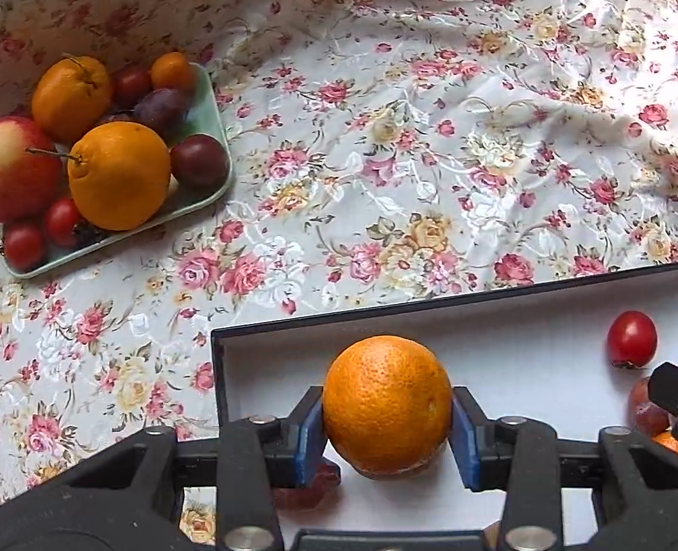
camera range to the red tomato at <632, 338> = 24.6 cm
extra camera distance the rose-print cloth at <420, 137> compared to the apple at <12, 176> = 7.6 cm
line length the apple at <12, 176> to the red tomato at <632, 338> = 40.2 cm
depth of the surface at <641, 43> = 34.0 cm
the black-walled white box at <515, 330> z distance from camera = 27.3 cm
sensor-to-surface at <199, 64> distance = 35.8 cm
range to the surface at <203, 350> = 27.2 cm
